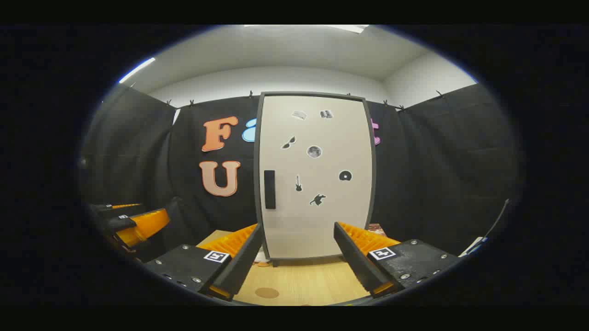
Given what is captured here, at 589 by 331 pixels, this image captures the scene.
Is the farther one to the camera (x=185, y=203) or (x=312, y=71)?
(x=312, y=71)

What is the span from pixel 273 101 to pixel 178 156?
3.161ft

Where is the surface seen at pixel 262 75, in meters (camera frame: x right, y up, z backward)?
(-0.409, 1.328, -1.433)

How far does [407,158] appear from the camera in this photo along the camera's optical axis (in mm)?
1031

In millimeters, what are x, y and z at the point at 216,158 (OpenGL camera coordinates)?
(-576, 91, -965)

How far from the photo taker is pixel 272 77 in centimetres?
144.7

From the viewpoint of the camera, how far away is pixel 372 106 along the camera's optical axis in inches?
42.01

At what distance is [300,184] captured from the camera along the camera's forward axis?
0.446m

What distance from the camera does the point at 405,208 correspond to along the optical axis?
1.001 m

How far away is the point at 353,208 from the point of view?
0.455m

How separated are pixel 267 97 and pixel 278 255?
2.178ft

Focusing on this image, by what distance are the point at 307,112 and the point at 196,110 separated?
1044mm

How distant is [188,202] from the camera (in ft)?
2.980

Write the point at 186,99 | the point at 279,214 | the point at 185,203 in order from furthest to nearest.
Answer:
1. the point at 186,99
2. the point at 185,203
3. the point at 279,214

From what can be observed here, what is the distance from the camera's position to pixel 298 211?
0.448 meters

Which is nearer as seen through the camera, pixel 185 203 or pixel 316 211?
pixel 316 211

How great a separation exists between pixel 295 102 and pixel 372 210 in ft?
1.684

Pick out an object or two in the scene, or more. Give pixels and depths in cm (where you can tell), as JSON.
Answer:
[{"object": "handle", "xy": [269, 189], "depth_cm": 43.3}, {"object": "cabinet door", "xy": [317, 177], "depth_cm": 44.9}, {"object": "counter", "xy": [313, 285]}, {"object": "coaster", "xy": [267, 292]}]
